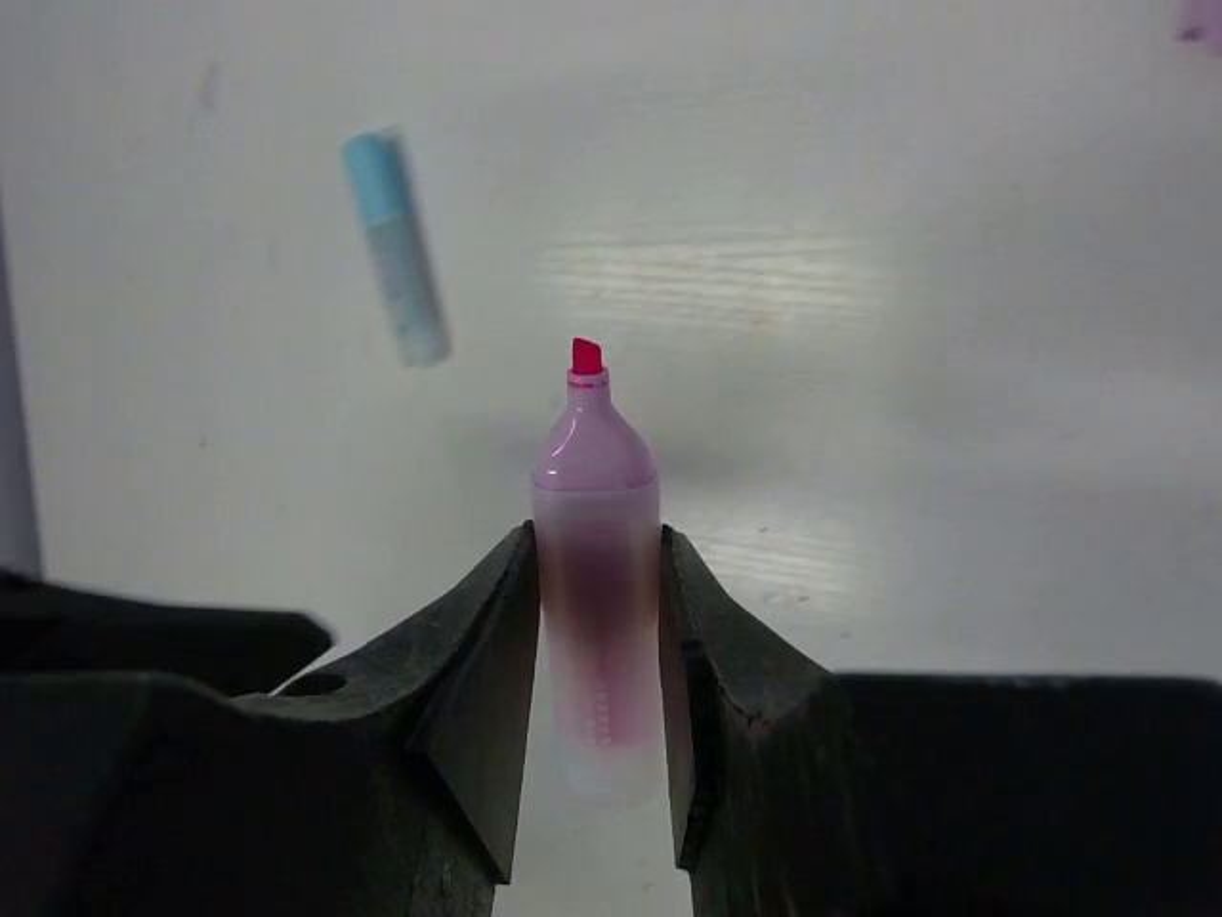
[request] If the photo were cut vertically halfway between the pale pink pen seen at (596,593) and the light blue pen seen at (398,274), would the light blue pen seen at (398,274) be on the left or right piece?
[reply] Left.
[request] Which side edge of the image does the light blue pen seen at (398,274) manage to be nearer to than the pale pink pen seen at (596,593), right or left?
[reply] Left.
[request] If pixel size alone were used to judge real size, would that method underestimate or overestimate the light blue pen seen at (398,274) relative to the pale pink pen seen at (596,593)?
[reply] Underestimate.
